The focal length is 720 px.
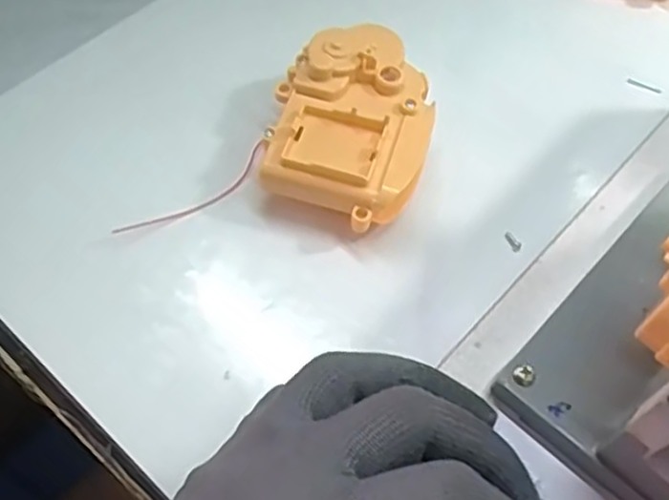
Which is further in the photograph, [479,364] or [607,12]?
[607,12]

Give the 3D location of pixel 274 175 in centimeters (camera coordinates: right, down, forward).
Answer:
(-2.6, -3.3, 31.2)

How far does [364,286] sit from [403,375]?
116 millimetres

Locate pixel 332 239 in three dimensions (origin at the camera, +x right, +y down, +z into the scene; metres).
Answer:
(-0.001, -0.004, 0.321)

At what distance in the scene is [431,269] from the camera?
32.0 centimetres

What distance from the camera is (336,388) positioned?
19.5cm

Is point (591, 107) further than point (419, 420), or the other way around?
point (591, 107)

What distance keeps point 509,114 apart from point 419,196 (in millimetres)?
76

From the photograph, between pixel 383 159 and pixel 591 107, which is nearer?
pixel 383 159

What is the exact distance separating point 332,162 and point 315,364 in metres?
0.126

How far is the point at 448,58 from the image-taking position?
0.389m

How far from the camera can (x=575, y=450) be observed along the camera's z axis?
0.202 metres

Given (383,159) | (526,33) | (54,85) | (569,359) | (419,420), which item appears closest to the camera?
(419,420)

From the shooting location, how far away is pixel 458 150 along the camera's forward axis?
352mm

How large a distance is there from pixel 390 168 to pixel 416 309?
6.2cm

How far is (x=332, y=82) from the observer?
0.332 m

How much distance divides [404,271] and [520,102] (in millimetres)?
123

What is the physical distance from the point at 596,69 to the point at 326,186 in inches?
7.18

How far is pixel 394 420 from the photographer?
18.0 centimetres

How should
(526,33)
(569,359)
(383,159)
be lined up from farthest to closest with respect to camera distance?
1. (526,33)
2. (383,159)
3. (569,359)

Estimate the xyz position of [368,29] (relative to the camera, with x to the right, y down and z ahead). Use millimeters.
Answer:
(16, -106, 345)

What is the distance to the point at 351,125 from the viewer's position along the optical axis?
320 mm

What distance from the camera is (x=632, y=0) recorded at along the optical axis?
0.417 m
